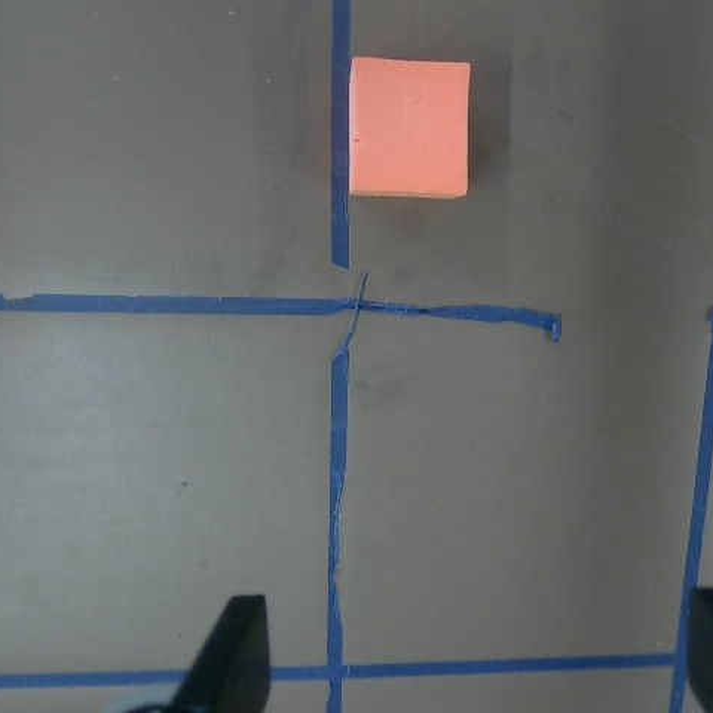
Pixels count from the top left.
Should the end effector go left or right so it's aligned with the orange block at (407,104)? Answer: left
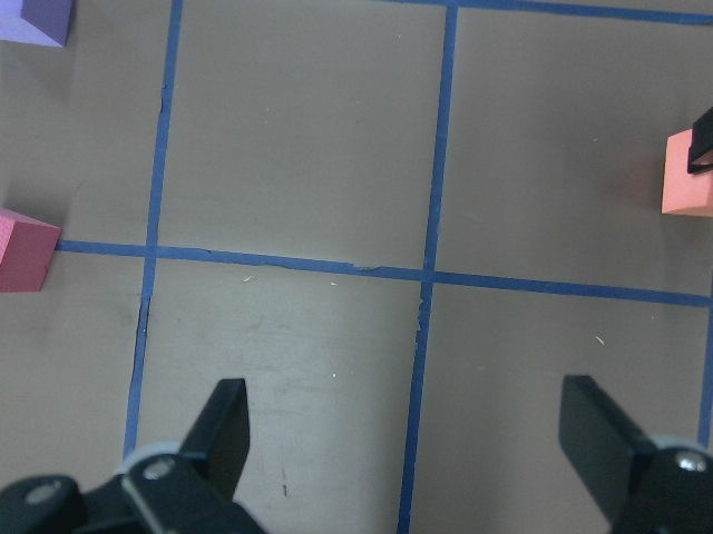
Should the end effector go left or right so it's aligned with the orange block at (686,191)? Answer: right
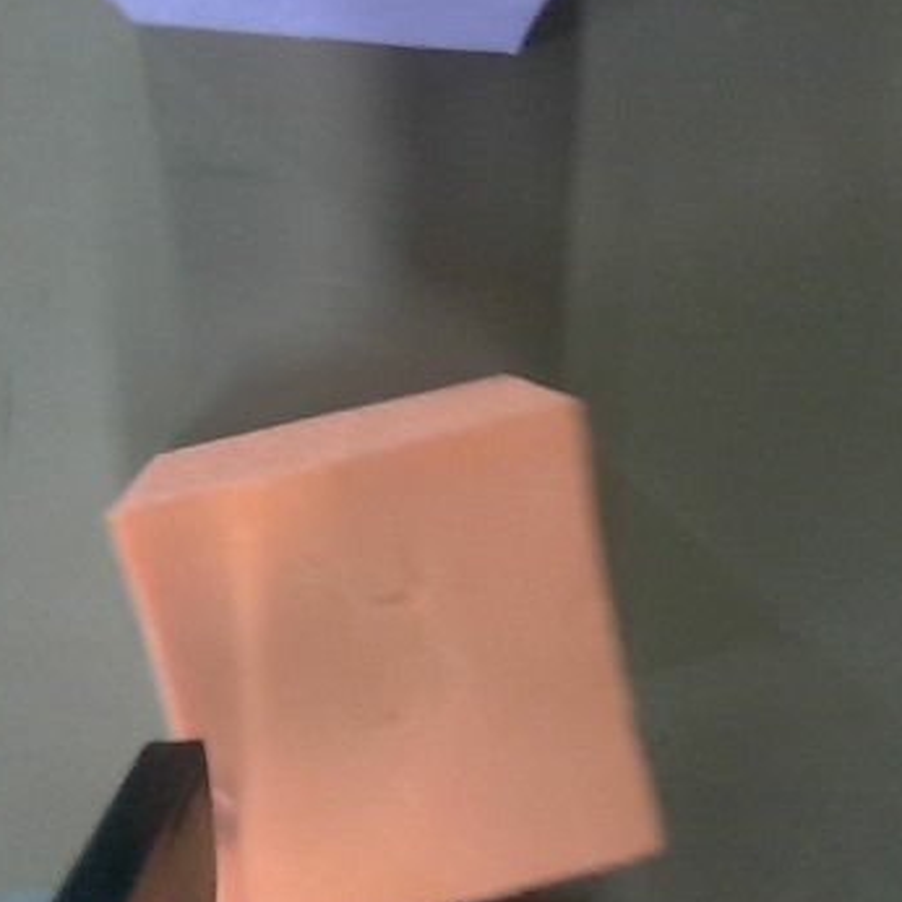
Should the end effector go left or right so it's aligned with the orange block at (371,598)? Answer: left
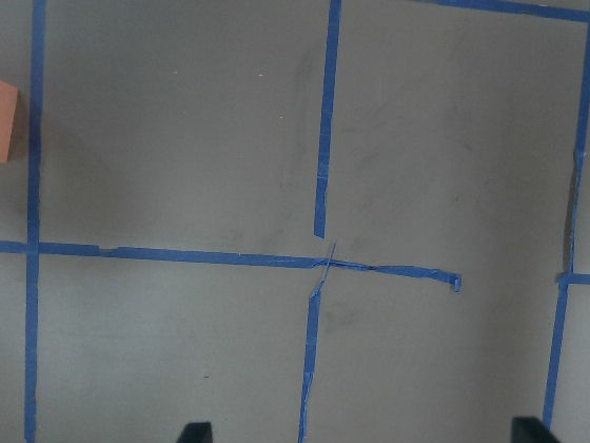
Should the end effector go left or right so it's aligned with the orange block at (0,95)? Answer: left
